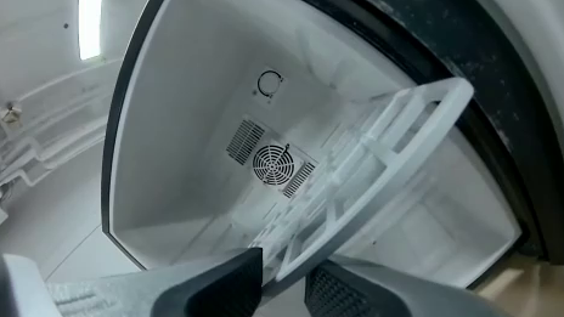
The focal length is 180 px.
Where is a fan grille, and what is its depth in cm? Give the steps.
Position in the image: (272, 162)
Opposite edges: (253, 165), (293, 165)
Apparent size = 293 - 253 = 40 px
True size ≈ 8.0 cm
Depth = focal length * true size / apparent size = 180 * 8.0 / 40 = 36.0 cm
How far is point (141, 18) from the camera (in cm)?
11.0
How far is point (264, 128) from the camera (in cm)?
33.7
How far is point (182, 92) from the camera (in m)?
0.203
